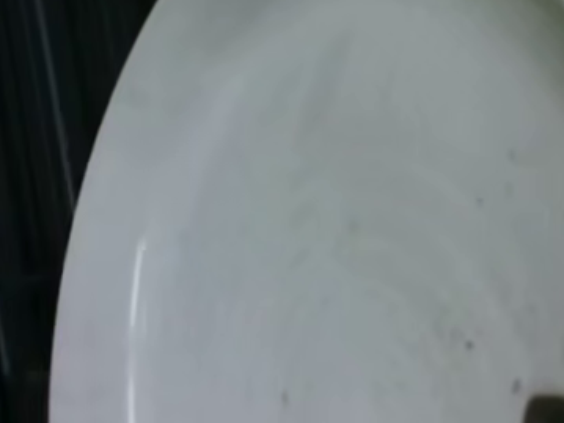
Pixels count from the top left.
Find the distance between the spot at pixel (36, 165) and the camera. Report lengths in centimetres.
Somewhere near 34.6 centimetres.
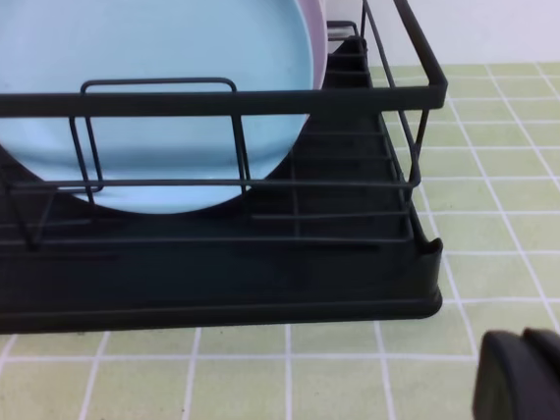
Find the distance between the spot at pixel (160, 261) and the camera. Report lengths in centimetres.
Somewhere near 36.2 centimetres.
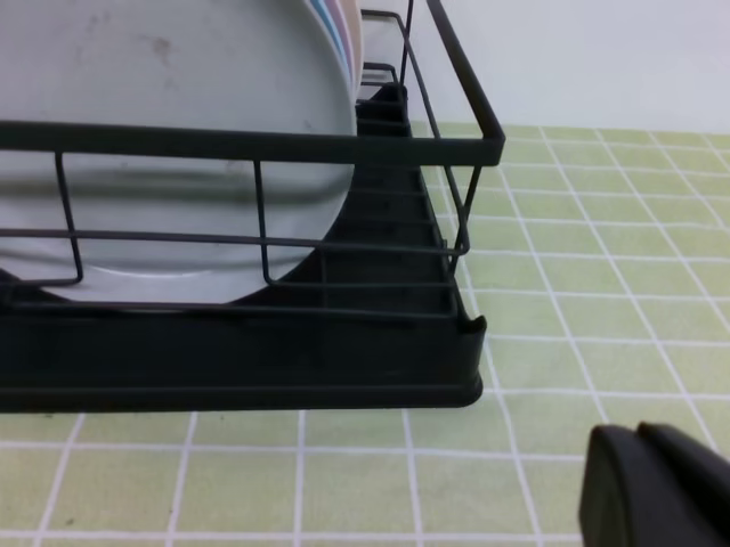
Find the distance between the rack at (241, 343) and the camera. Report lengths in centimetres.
Somewhere near 35.1 centimetres.
